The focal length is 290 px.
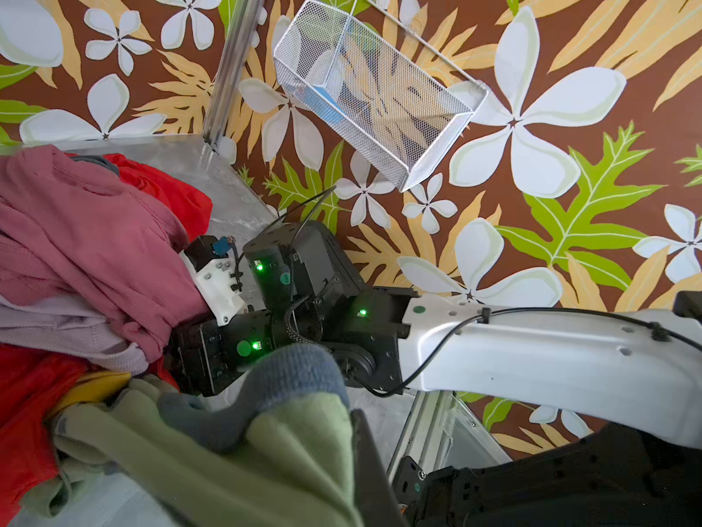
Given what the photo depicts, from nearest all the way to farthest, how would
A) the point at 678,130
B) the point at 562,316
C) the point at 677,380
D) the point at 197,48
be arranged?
the point at 677,380
the point at 562,316
the point at 678,130
the point at 197,48

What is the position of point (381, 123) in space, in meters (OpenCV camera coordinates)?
(0.055, -0.236, 0.531)

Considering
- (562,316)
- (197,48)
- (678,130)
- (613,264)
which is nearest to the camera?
(562,316)

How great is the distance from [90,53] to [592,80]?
2.330 ft

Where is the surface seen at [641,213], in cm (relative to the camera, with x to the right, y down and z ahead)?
(38.6, -6.3, 39.8)

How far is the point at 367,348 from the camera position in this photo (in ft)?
0.775

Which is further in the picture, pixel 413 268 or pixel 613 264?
pixel 413 268

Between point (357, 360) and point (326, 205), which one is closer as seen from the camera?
point (357, 360)

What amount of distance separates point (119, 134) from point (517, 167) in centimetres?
71.5

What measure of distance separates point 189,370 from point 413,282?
0.441m

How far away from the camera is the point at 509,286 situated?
0.518 m

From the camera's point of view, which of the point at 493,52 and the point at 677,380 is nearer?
the point at 677,380

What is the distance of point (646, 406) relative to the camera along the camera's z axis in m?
0.167

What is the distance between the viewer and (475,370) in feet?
0.685

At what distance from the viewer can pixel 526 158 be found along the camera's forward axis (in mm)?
440

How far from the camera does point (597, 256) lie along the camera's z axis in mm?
439

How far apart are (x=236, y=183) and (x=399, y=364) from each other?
22.48 inches

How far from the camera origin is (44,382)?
0.217 meters

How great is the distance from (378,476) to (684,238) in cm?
53.5

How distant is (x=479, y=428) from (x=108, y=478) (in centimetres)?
62.7

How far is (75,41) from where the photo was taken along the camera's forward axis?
16.34 inches

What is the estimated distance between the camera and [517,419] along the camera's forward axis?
0.602m

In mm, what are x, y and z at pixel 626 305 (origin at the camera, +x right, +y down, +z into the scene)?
(406, 57, 442)
